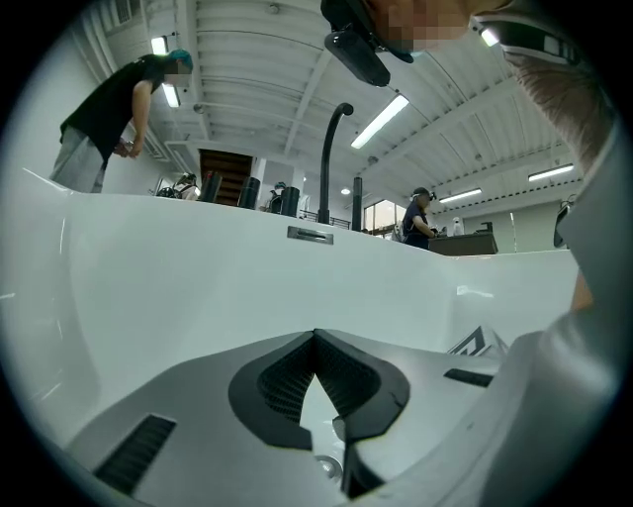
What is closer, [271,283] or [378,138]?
[271,283]

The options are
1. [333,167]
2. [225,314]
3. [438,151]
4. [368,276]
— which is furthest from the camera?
[333,167]

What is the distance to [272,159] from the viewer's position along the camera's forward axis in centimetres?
283.4

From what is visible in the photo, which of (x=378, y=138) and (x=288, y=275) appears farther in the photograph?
(x=378, y=138)

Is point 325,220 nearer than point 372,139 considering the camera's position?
Yes

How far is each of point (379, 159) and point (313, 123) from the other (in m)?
1.61

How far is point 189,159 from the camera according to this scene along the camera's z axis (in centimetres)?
266.6

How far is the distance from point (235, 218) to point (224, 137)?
11.403ft

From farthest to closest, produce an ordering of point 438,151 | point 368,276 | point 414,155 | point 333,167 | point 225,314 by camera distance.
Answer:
point 333,167
point 414,155
point 438,151
point 368,276
point 225,314

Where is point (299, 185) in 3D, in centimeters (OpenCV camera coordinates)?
(-37.2, -143.5, 293.9)

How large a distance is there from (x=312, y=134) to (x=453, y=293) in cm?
315.1

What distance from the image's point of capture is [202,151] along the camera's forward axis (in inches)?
95.51

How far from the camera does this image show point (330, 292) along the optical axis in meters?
0.34

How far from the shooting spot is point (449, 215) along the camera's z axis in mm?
4397

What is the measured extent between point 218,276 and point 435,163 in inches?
164.38

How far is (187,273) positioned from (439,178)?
15.645 feet

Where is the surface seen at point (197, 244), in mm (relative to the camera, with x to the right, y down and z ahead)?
(-237, -21, 251)

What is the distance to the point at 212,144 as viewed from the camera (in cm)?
223.3

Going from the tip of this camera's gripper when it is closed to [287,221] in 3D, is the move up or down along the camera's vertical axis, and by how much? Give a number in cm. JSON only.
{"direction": "up", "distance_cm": 12.7}

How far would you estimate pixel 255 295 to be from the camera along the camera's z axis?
286 mm

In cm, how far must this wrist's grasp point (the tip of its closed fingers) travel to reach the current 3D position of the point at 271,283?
21.6

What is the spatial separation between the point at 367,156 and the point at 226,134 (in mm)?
2989

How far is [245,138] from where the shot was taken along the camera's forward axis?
2423mm

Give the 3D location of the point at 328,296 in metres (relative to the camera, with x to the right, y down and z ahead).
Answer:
(0.027, 0.098, 0.343)

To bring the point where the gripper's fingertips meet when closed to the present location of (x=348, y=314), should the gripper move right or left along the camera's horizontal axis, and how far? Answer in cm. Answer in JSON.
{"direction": "right", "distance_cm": 7.1}

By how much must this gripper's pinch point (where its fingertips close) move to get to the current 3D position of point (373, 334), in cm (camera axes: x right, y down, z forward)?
(15.1, 17.2, 27.2)

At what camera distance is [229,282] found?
0.886 ft
